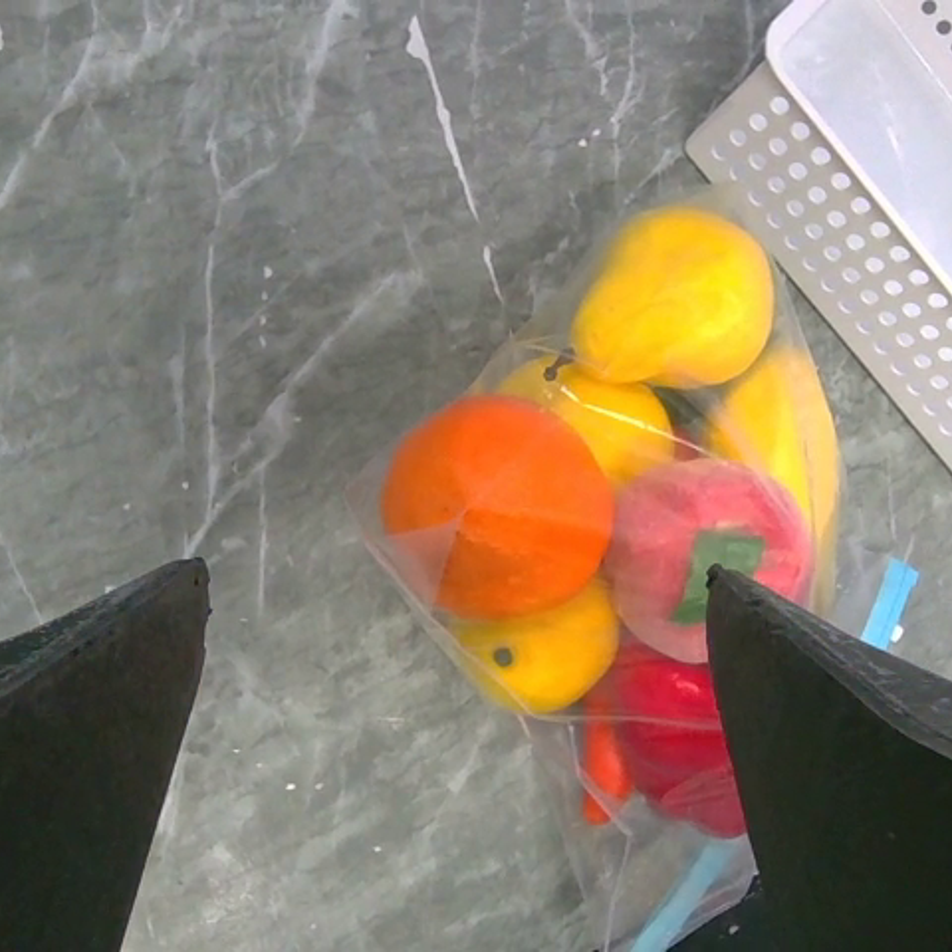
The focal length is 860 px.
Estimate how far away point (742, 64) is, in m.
0.471
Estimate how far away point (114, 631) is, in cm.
11.3
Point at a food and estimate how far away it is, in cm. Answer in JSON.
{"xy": [675, 308], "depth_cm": 30.9}
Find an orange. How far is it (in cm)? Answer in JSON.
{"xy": [494, 494], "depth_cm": 25.3}
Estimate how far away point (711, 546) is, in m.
0.273
